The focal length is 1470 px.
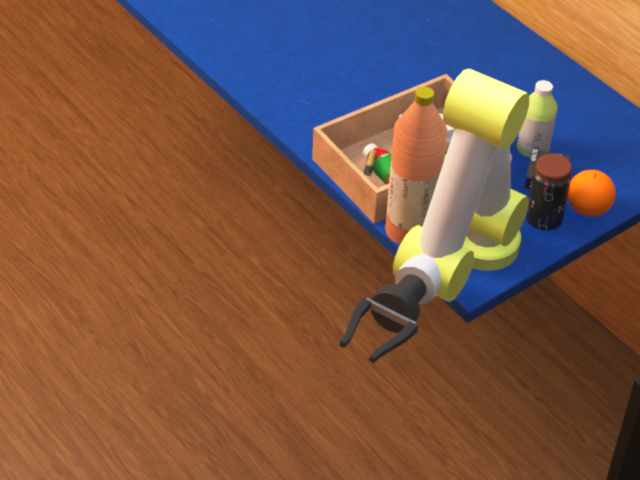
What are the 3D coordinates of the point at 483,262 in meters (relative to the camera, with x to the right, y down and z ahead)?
(0.279, 0.038, 2.503)

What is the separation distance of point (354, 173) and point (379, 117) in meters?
0.19

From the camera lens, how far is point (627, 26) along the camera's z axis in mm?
2843

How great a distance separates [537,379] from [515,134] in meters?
1.06

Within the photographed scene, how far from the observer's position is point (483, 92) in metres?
2.22

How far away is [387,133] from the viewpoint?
276.2 cm

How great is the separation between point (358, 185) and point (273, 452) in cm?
72.4

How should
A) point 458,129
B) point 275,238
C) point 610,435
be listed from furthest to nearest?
1. point 275,238
2. point 610,435
3. point 458,129

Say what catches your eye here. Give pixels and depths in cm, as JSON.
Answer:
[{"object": "bottle", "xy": [538, 121], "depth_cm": 266.7}]

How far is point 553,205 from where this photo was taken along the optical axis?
8.344 feet

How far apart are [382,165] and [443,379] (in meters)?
0.73

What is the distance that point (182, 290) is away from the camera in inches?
132.29

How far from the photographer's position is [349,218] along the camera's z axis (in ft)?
11.62

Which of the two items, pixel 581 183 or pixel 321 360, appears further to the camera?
pixel 321 360

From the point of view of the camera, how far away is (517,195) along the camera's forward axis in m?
2.46

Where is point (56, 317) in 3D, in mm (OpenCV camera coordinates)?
(-591, 174, 3291)

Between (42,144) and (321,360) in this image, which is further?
(42,144)

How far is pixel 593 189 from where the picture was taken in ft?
8.43
